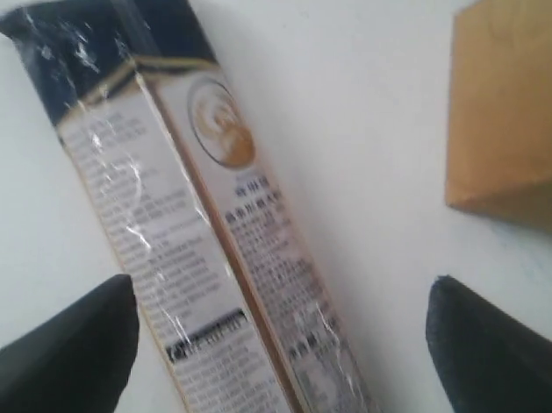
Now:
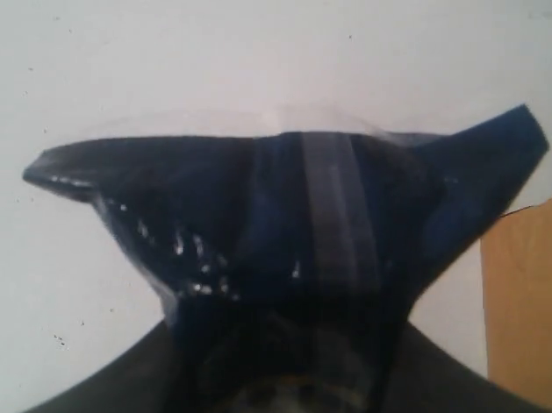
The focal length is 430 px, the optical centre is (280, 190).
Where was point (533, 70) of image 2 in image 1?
out of view
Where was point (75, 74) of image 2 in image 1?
out of view
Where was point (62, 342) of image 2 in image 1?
out of view
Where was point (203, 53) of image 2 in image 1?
out of view
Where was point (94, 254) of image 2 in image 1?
out of view
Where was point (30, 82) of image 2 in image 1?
out of view
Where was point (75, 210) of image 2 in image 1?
out of view
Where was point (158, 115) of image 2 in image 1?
out of view
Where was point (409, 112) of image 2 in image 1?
out of view
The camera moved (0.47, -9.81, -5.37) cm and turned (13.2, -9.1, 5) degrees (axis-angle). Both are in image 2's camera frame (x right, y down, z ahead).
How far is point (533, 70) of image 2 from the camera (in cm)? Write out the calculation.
Same point in image 1: out of view, so can't triangulate
Depth ≈ 48.4 cm
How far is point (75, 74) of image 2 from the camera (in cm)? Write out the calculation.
Same point in image 1: out of view, so can't triangulate
Depth ≈ 37.1 cm
